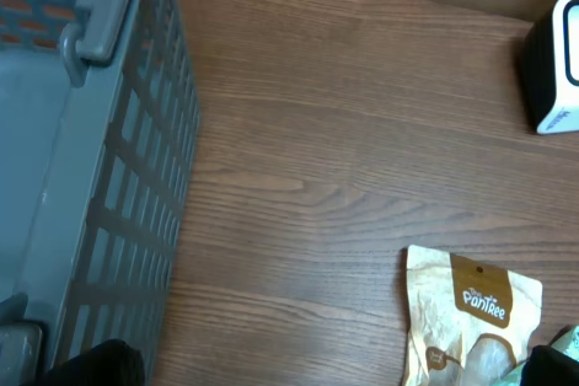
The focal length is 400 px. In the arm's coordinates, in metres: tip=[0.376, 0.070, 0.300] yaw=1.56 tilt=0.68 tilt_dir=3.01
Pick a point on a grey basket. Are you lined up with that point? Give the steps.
Grey basket: at (65, 118)
Where the gripper would land, going straight down: (295, 324)
Error right in the image ≈ -0.093 m
Error up in the image ≈ 0.080 m
Image right, in the arm's axes = (cos(yaw), sin(yaw)) = (cos(1.56), sin(1.56)) = (0.011, 1.000)
Image up, in the arm's axes = (-sin(yaw), cos(yaw)) = (-1.000, 0.011)
Move = error right × image right + error up × image up = -0.093 × (0.011, 1.000) + 0.080 × (-1.000, 0.011) = (-0.081, -0.092) m
New position = tip + move = (0.376, 0.070) + (-0.081, -0.092) = (0.295, -0.022) m
Distance to move = √((-0.081)² + (-0.092)²) = 0.123 m
Lined up (within 0.02 m)? 0.123 ≥ 0.02, so no
